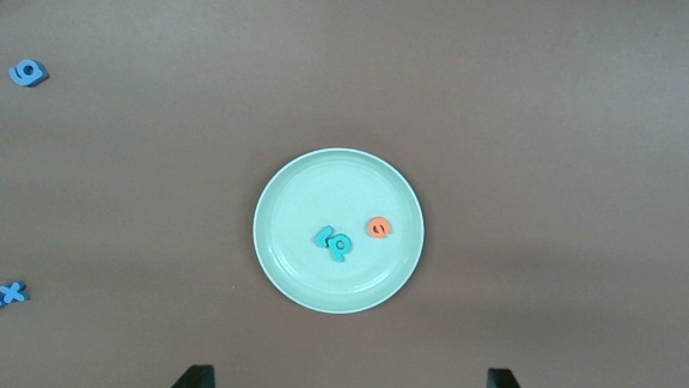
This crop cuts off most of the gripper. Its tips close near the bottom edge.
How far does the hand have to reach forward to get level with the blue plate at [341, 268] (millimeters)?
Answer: 399 mm
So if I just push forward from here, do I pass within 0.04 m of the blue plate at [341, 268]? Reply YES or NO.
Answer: NO
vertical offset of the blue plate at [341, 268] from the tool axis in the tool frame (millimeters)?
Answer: down: 58 mm
